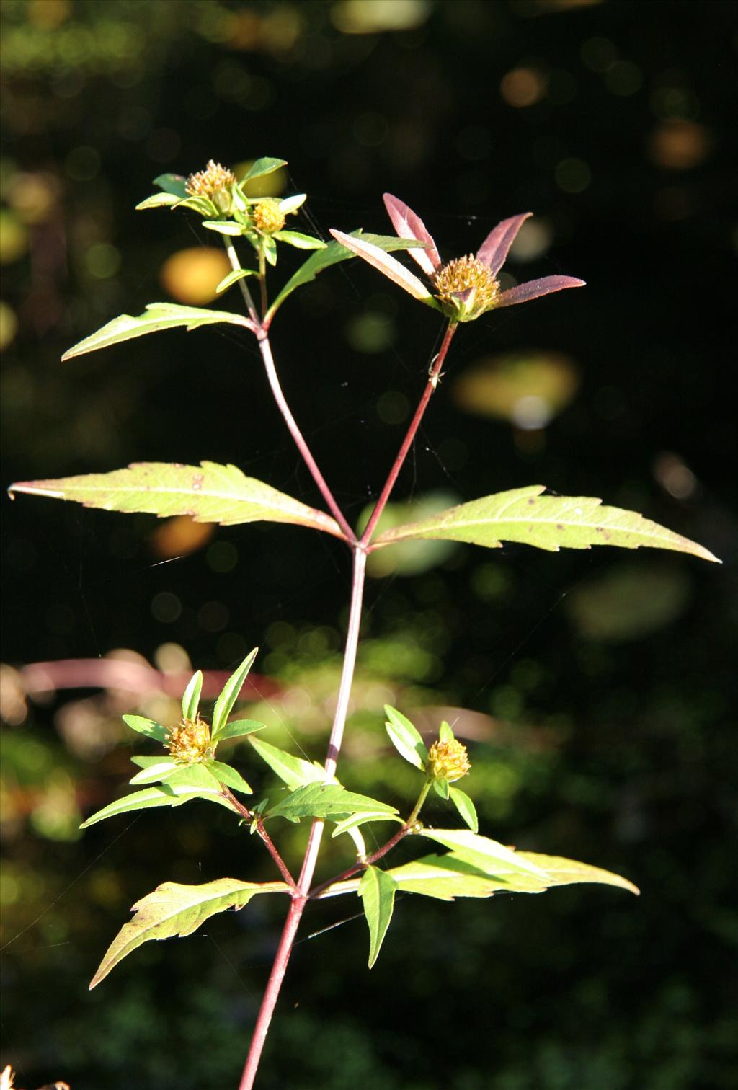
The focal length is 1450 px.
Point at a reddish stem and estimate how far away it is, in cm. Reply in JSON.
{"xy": [408, 435], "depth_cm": 27.1}
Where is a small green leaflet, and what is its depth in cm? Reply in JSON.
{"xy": [542, 525], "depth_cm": 27.9}
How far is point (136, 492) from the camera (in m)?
0.28
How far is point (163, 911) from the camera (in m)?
0.25
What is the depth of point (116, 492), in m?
0.27
